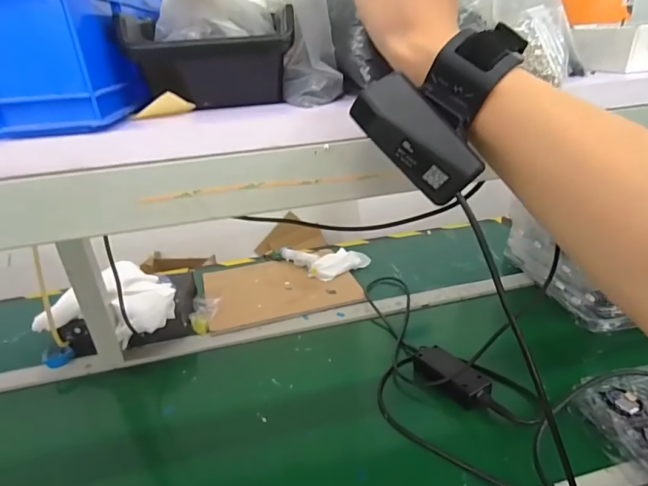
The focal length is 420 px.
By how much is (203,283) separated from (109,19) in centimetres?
77.1

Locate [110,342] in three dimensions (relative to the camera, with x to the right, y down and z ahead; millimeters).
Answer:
(-378, 176, 738)

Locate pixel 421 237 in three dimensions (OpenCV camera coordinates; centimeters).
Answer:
(26.7, -1.3, 116.9)

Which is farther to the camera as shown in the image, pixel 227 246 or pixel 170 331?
pixel 227 246

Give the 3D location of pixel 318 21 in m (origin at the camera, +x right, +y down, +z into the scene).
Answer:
(-0.003, -0.138, 0.272)

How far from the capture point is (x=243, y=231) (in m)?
2.040

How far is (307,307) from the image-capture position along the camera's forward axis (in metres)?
0.867

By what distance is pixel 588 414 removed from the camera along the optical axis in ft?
1.885

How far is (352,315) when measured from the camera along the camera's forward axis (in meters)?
0.840

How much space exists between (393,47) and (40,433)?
0.868 m

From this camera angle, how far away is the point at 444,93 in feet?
0.757

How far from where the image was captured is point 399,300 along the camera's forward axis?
870mm

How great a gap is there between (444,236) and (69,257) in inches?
34.49

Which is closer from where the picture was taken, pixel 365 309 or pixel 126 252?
pixel 365 309

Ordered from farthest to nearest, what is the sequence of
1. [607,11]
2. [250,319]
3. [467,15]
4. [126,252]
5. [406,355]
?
1. [126,252]
2. [250,319]
3. [406,355]
4. [607,11]
5. [467,15]

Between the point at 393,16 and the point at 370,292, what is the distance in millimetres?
716

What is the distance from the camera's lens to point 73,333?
0.772 meters

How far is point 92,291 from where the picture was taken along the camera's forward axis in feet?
2.271

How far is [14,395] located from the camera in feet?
2.345

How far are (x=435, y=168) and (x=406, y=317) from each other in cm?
65.6

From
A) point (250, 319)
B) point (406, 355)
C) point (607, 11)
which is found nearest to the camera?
point (607, 11)

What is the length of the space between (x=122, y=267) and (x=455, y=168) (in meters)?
0.800

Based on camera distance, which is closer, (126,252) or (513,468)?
(513,468)
